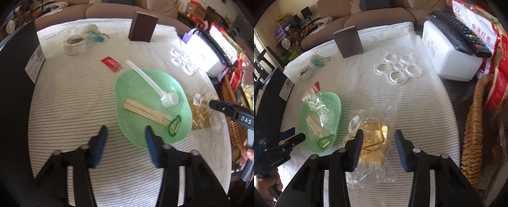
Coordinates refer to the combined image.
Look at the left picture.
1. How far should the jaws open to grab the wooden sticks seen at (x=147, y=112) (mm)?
16 mm
